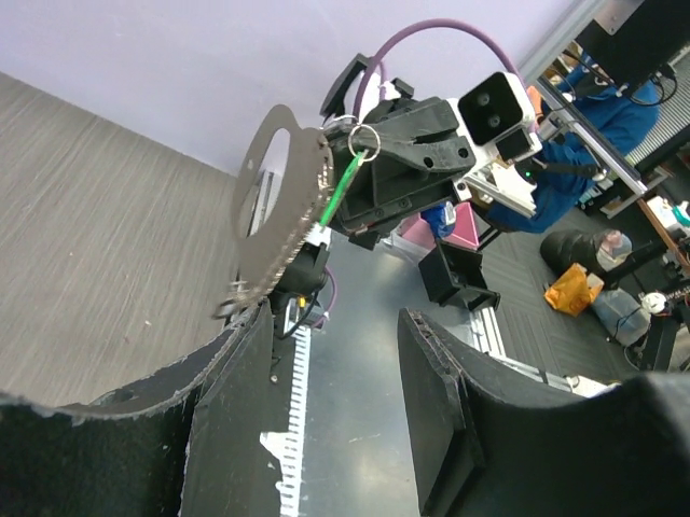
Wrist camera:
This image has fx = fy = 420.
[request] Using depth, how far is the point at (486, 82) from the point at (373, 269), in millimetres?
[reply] I get 575 mm.
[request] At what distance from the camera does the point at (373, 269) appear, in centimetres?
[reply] That's 85.4 cm.
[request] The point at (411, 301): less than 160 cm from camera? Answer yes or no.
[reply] Yes
